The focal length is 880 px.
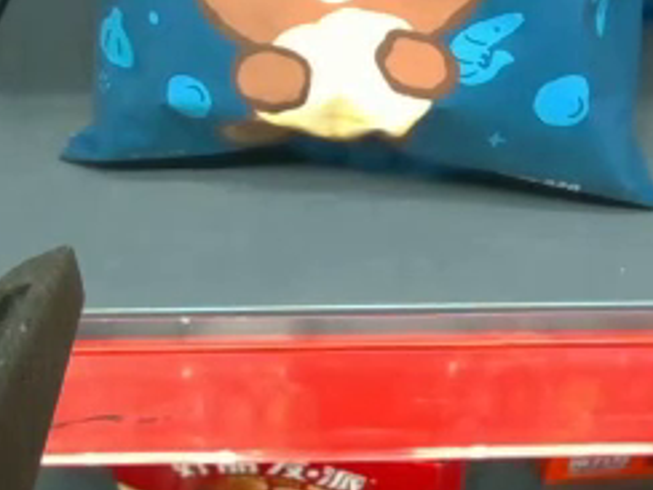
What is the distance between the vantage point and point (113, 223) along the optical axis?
0.967 ft

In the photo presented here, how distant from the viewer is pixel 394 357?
10.55 inches

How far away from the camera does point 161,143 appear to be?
0.978 ft

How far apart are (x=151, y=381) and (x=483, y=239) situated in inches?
4.53

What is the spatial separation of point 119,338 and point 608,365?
0.152m

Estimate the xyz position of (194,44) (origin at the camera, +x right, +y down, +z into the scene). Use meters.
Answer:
(-0.039, -0.059, 0.267)

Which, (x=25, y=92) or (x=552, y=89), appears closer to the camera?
(x=552, y=89)

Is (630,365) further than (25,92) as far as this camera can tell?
No

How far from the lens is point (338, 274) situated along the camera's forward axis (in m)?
0.277

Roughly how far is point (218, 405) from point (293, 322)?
0.037 metres

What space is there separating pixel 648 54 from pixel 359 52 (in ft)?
0.525

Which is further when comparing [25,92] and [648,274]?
[25,92]

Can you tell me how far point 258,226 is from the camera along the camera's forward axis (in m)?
0.292

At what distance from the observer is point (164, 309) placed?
268 millimetres

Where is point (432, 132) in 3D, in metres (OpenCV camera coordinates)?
(0.033, -0.035, 0.277)

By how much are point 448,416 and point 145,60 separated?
0.477ft

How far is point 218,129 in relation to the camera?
0.939ft

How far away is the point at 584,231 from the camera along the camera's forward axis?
11.29 inches

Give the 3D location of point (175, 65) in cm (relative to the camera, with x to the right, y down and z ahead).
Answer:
(-4.6, -5.4, 27.2)

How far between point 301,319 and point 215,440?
5.1 cm

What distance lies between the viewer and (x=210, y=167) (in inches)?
12.34
